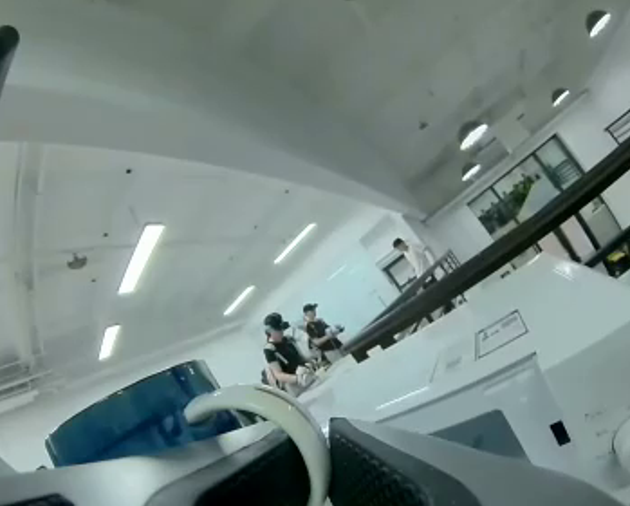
Relative to the camera, the point at <237, 33> is deeper than the point at <157, 432> by 1.83 m.
From the viewpoint of this photo, the point at <497, 362> is 0.16 m away.
From the look of it, the point at <251, 199> is 4.28 m from the camera.
